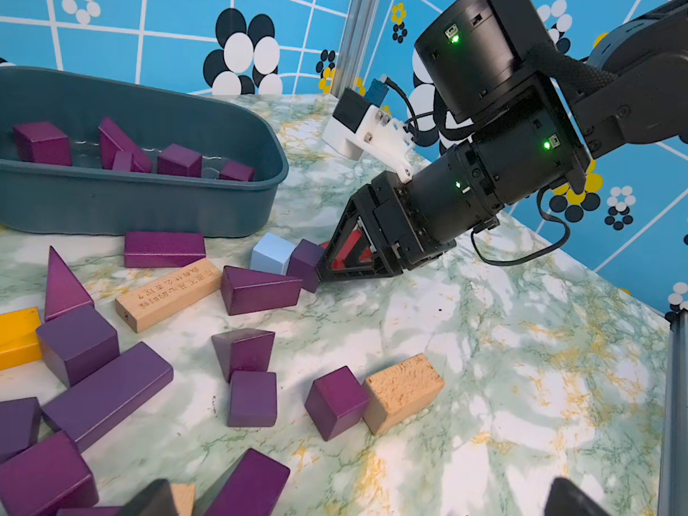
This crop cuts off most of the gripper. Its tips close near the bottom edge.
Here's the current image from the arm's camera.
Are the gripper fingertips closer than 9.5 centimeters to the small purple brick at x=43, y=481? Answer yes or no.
no
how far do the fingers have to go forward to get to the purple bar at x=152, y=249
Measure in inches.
9
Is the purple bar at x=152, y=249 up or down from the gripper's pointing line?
down
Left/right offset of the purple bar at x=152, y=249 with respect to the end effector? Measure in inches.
left by 6
